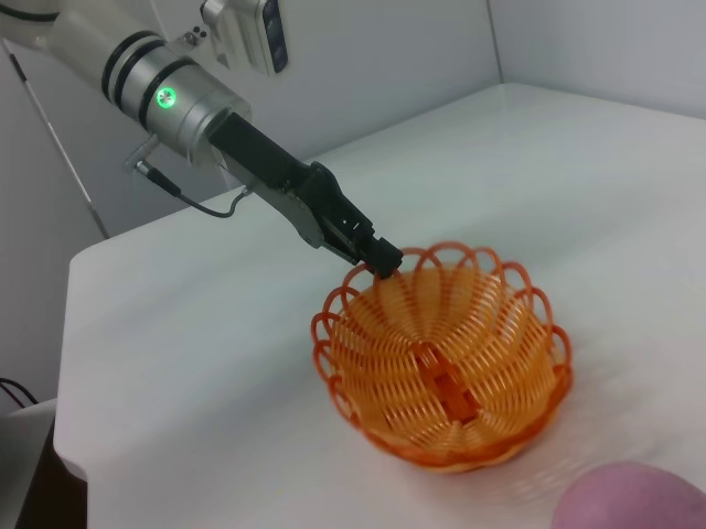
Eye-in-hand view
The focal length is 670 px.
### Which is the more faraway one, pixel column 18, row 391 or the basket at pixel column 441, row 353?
pixel column 18, row 391

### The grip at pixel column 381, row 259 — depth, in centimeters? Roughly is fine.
42 cm

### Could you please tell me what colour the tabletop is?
White

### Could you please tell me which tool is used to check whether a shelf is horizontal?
A spirit level

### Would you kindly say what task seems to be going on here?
A robot arm seems to be gripping a woven basket by its rim, perhaps to move it.

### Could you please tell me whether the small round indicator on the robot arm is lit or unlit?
It is lit

